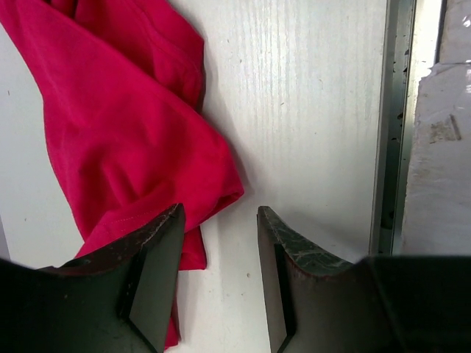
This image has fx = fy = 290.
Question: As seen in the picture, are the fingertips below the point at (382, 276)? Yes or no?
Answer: No.

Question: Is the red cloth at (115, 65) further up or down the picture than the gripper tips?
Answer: In the picture, the red cloth at (115, 65) appears further up.

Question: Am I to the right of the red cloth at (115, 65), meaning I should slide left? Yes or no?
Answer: Yes.

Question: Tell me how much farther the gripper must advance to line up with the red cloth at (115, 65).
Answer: Around 8.8 centimeters to go.

